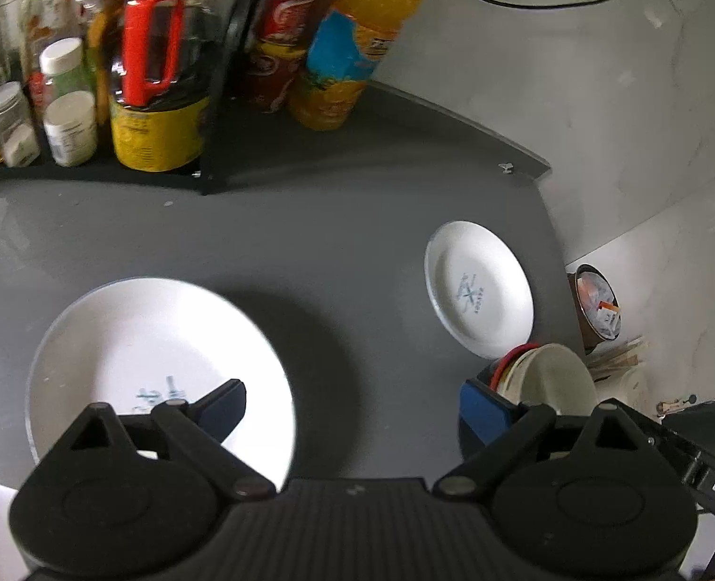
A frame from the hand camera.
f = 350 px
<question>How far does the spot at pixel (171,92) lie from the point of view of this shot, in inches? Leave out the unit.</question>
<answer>8.3</answer>
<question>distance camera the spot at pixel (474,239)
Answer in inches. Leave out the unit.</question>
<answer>16.4</answer>
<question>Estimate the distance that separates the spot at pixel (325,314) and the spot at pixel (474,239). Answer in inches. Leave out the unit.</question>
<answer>8.4</answer>
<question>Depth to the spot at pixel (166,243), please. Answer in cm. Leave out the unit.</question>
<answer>27.8</answer>
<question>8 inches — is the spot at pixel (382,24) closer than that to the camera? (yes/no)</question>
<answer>no</answer>
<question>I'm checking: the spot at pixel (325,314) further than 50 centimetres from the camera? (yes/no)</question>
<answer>no</answer>
